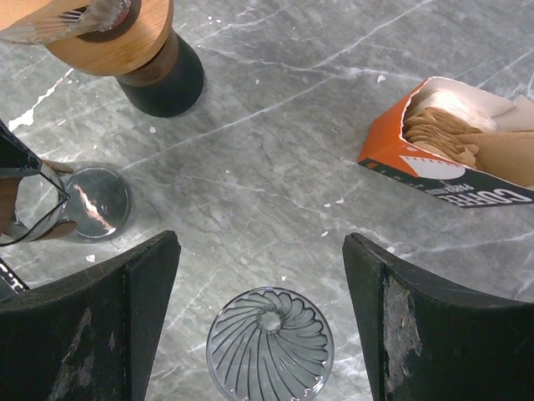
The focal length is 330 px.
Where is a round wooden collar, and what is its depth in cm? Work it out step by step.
Position in the image: (119, 56)
Edges: (72, 66), (172, 19)
Size in pixels = √((172 - 72)² + (66 - 19)²) = 110 px
Actual size ≈ 7.8 cm
Distance = focal length · actual size / size in pixels = 330 · 7.8 / 110 = 23.4 cm
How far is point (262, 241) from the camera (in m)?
0.367
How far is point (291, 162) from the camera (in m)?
0.370
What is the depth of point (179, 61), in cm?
30.9
